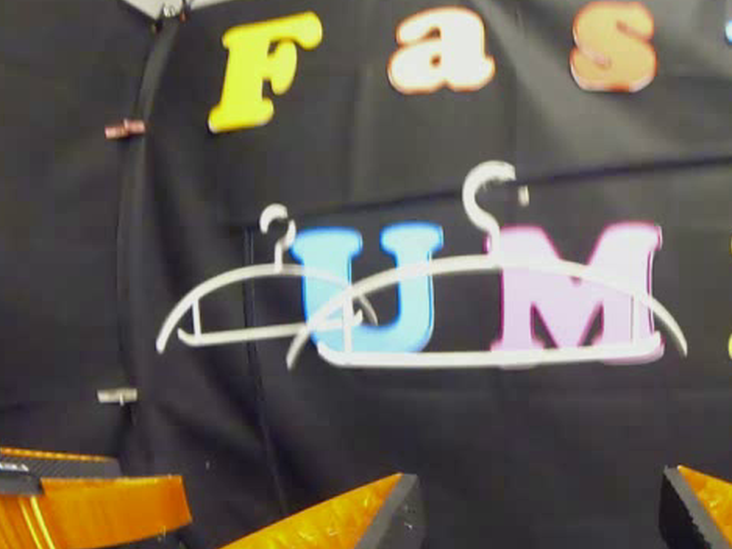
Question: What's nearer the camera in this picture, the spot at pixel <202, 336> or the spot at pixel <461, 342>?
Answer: spot at pixel <461, 342>

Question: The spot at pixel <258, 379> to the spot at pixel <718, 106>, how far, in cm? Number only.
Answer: 122.8

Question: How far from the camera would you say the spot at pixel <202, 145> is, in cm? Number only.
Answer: 115.3

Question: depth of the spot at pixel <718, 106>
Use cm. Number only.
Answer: 80.0

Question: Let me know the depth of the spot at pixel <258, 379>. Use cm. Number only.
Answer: 109.8

